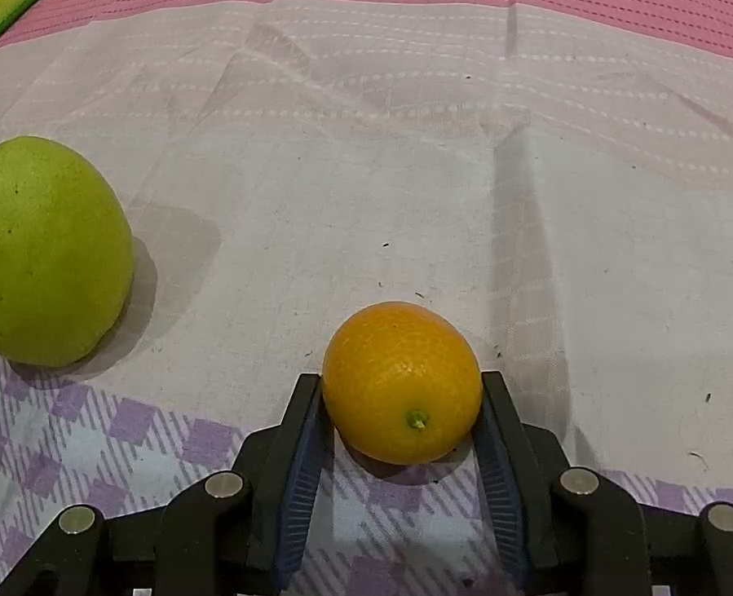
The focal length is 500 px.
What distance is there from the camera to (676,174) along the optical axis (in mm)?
158

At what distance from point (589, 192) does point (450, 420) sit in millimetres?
97

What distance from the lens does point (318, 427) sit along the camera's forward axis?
0.107m

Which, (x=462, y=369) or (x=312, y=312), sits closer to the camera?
(x=462, y=369)

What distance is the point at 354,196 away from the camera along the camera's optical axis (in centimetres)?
16.5

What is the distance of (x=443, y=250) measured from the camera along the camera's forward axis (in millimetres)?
149

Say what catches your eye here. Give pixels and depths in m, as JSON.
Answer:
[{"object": "small orange citrus", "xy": [402, 381], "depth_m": 0.099}]

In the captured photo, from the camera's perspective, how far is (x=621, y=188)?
15.5 cm

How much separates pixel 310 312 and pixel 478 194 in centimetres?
6.6

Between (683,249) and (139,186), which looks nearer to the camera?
(683,249)

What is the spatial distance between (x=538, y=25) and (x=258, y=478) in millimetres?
239

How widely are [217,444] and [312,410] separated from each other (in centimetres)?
3.6

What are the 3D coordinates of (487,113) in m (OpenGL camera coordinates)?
(0.046, 0.071, -0.181)

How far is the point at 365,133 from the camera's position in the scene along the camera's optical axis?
18.1 centimetres

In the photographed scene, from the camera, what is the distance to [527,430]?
0.095 meters

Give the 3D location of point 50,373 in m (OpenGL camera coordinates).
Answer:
(-0.102, -0.026, -0.138)

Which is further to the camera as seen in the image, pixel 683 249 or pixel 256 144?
pixel 256 144

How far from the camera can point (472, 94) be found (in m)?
0.189
